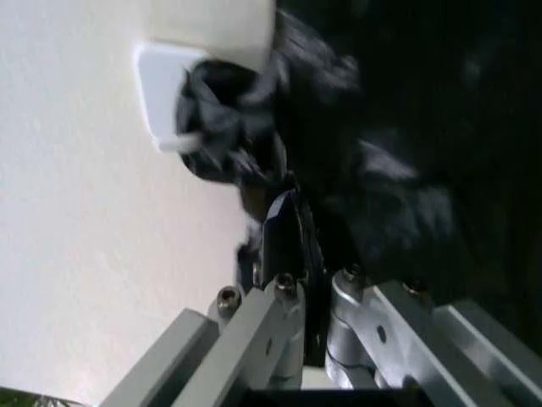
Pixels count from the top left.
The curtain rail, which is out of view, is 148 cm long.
1. So how far away from us is the wall hook @ column 164, row 93 in this picture, in cm?
16.9
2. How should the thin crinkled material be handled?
gently, without tearing it
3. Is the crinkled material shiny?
yes, it's shiny
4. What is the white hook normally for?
hanging things up
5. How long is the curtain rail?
148 cm
